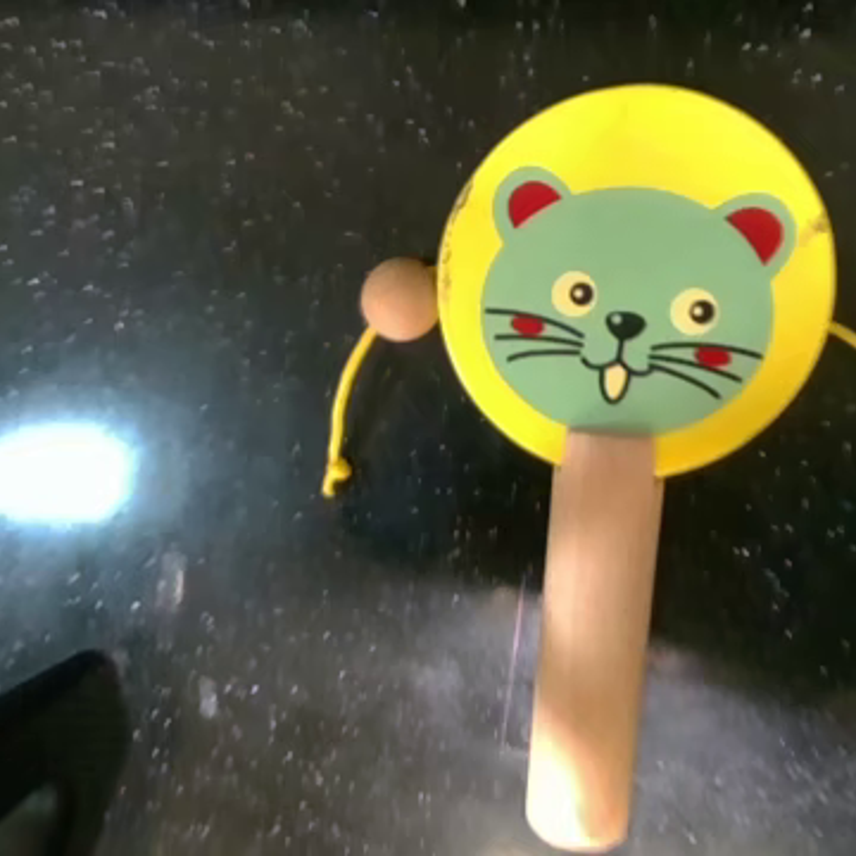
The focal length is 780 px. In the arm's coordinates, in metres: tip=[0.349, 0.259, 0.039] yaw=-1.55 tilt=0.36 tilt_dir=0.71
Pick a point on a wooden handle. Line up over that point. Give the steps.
Wooden handle: pixel (588, 643)
Where the gripper would land: (512, 624)
Offset right in the picture ≈ 0.013 m
Offset up in the picture ≈ 0.008 m, after correcting for the viewing angle (in raw pixels, the point is below the landing spot)
Picture right, in the arm's axes = (cos(yaw), sin(yaw)) = (cos(-1.55), sin(-1.55)) = (0.021, -1.000)
Picture up, in the arm's axes = (-sin(yaw), cos(yaw)) = (1.000, 0.021)
Move = offset right × picture right + offset up × picture up = 0.013 × (0.021, -1.000) + 0.008 × (1.000, 0.021) = (0.008, -0.013) m
New position = tip + move = (0.349, 0.259) + (0.008, -0.013) = (0.357, 0.246) m
Distance to move = √(0.008² + (-0.013)²) = 0.015 m
Lined up to begin with (within 0.02 m)? 0.015 < 0.02, so yes
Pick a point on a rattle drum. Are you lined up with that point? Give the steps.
Rattle drum: pixel (628, 284)
Where the gripper would land: (512, 624)
Offset right in the picture ≈ 0.015 m
Offset up in the picture ≈ 0.053 m
Picture right, in the arm's axes = (cos(yaw), sin(yaw)) = (cos(-1.55), sin(-1.55)) = (0.021, -1.000)
Picture up, in the arm's axes = (-sin(yaw), cos(yaw)) = (1.000, 0.021)
Move = offset right × picture right + offset up × picture up = 0.015 × (0.021, -1.000) + 0.053 × (1.000, 0.021) = (0.053, -0.014) m
New position = tip + move = (0.349, 0.259) + (0.053, -0.014) = (0.402, 0.245) m
Distance to move = √(0.053² + (-0.014)²) = 0.055 m
Lined up (within 0.02 m)? 0.055 ≥ 0.02, so no
